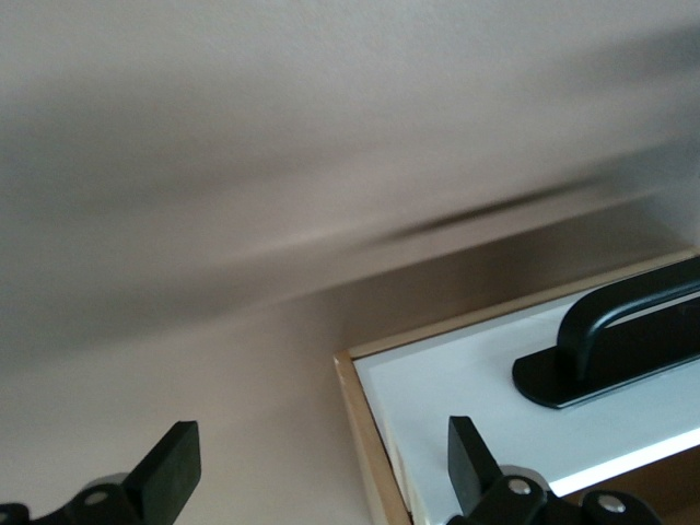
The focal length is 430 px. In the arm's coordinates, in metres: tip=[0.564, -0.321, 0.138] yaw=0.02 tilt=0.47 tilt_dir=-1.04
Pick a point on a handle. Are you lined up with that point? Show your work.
Handle: at (606, 305)
Spot straight below the gripper: (284, 258)
Error right in the picture: about 0.152 m
Error up in the picture: about 0.010 m (measured parallel to the ground, though from here the point appears below the landing spot)
Picture right, in the arm's axes = (cos(yaw), sin(yaw)) = (cos(0.02), sin(0.02)) = (1.000, 0.020)
Picture up, in the arm's axes = (-sin(yaw), cos(yaw)) = (-0.020, 1.000)
Move = error right * picture right + error up * picture up = 0.152 * (1.000, 0.020) + 0.010 * (-0.020, 1.000) = (0.152, 0.013) m
New position = tip + move = (0.564, -0.321) + (0.152, 0.013) = (0.716, -0.308) m
Distance to move = sqrt(0.152^2 + 0.013^2) = 0.153 m
Lined up (within 0.02 m)? 0.153 >= 0.02, so no
